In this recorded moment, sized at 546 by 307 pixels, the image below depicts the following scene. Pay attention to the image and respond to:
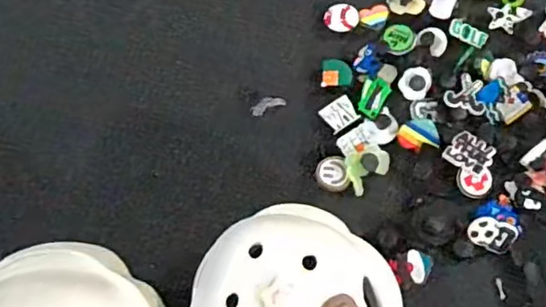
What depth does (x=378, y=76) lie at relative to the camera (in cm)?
40.3

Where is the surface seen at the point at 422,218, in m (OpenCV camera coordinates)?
(0.097, 0.042, 0.363)

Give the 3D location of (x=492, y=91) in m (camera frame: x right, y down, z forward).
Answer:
(0.154, -0.043, 0.383)

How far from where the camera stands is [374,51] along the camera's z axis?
0.413 metres

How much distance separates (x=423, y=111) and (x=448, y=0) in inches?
3.89

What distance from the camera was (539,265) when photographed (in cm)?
34.4

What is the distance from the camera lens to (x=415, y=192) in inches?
14.66

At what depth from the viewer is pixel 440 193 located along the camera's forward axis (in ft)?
1.210

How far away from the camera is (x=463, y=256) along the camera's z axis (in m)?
0.352

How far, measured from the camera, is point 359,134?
1.272ft

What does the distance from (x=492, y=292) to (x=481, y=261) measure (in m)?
0.019

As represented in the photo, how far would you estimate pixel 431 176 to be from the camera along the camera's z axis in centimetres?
37.3

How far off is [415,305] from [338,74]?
165 millimetres

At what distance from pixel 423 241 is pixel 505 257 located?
0.053 metres

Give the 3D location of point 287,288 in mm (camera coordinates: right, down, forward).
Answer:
(9, 63, 283)

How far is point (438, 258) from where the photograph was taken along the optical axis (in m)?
0.352
